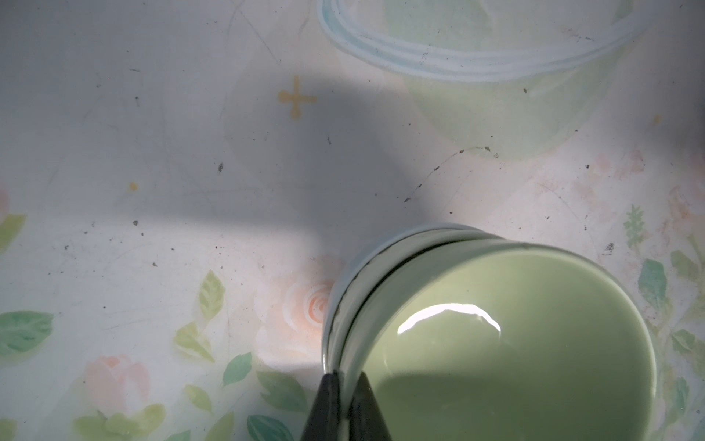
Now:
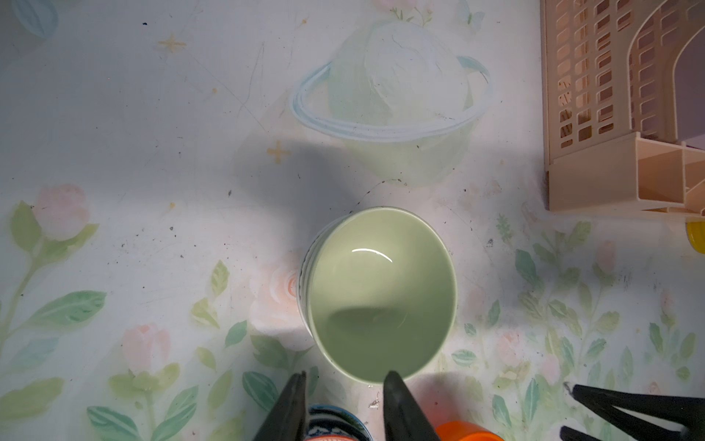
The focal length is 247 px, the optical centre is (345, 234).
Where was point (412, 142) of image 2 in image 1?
[516, 83]
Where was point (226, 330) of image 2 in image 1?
[223, 364]
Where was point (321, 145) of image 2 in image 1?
[367, 87]
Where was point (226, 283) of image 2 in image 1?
[221, 302]
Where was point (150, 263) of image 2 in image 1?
[109, 274]
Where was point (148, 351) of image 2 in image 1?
[121, 389]
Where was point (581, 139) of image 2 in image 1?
out of view
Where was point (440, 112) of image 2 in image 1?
[573, 26]
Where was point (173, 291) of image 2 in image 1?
[147, 312]
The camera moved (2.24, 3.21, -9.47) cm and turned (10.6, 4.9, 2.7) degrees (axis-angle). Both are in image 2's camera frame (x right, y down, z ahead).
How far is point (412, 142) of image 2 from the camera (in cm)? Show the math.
Same point in image 1: (516, 83)
Lens distortion: small, but non-square pixels can throw off triangulation
Depth by eye ≈ 30.2 cm
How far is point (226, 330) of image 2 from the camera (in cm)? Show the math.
Same point in image 1: (223, 364)
Lens distortion: small, but non-square pixels can throw off triangulation
Depth by eye ≈ 24.2 cm
